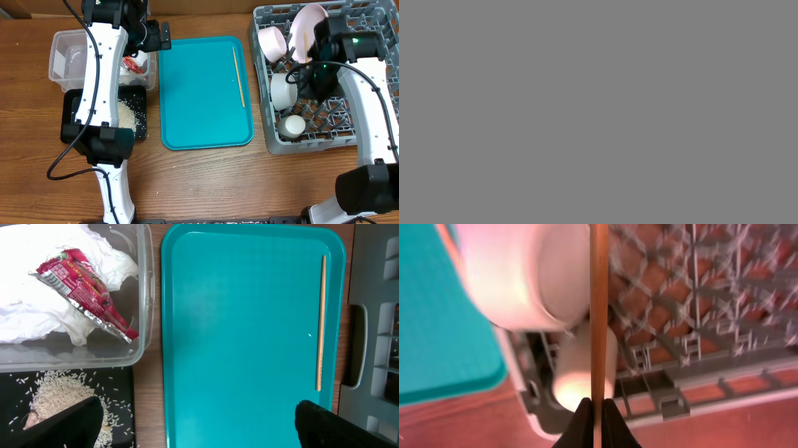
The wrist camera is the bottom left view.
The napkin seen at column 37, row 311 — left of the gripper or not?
yes
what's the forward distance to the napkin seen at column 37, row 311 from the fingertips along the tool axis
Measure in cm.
Looks like 17.1 cm.
